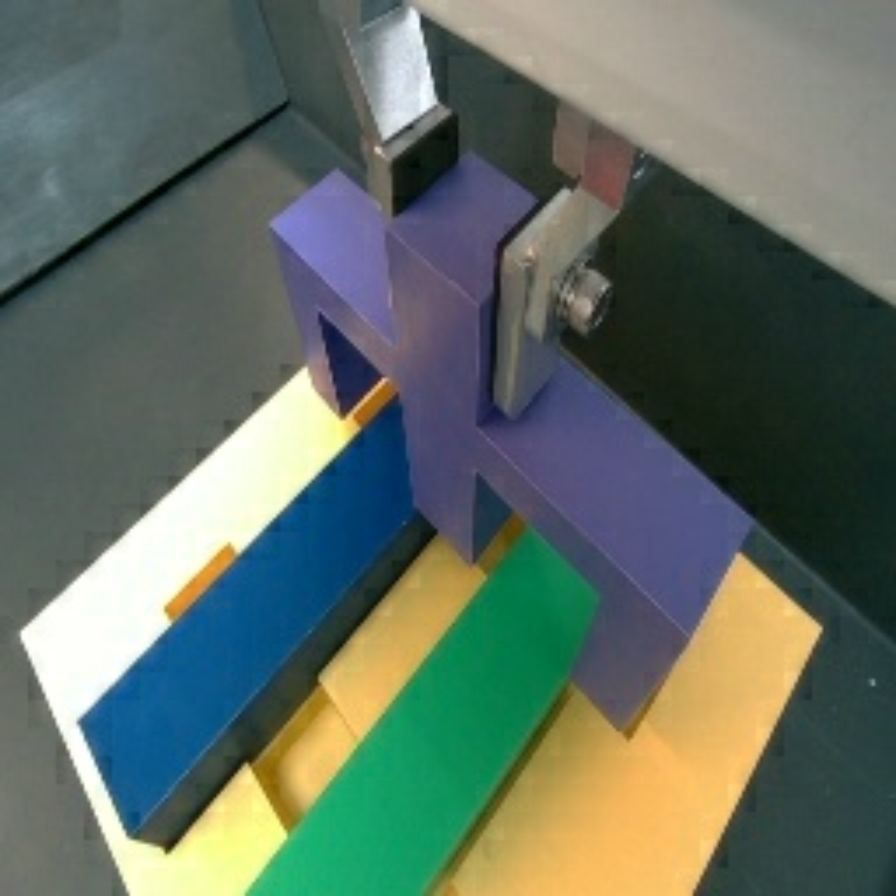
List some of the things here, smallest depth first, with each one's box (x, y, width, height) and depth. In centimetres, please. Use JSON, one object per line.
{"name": "green block", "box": [248, 532, 350, 364], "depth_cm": 16.8}
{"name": "blue block", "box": [80, 402, 350, 445], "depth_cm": 18.6}
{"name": "yellow board", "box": [116, 766, 171, 130], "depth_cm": 18.9}
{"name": "yellow board", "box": [448, 556, 371, 340], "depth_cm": 19.0}
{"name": "yellow board", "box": [318, 539, 165, 199], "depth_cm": 21.8}
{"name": "yellow board", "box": [252, 690, 105, 140], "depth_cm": 22.4}
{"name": "yellow board", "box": [476, 514, 49, 60], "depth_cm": 23.8}

